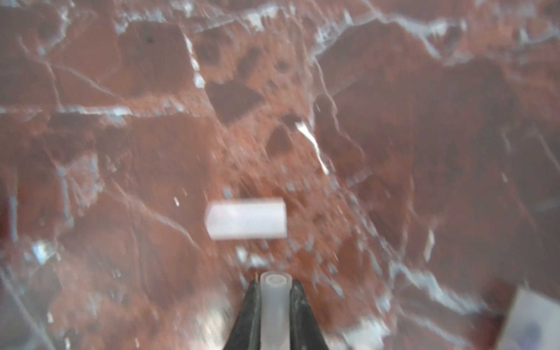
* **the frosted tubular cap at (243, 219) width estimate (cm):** 1.8
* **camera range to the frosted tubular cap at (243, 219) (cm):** 9.6
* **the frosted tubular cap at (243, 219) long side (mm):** 41
